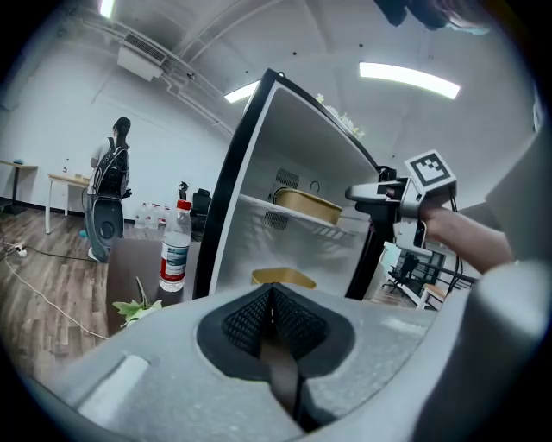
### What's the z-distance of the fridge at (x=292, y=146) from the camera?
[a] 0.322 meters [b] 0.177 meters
[a] 0.322 meters

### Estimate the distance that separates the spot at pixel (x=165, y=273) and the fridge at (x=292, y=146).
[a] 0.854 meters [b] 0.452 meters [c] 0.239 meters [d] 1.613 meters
[b] 0.452 meters

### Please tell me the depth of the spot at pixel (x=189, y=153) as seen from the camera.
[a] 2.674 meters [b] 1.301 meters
[a] 2.674 meters

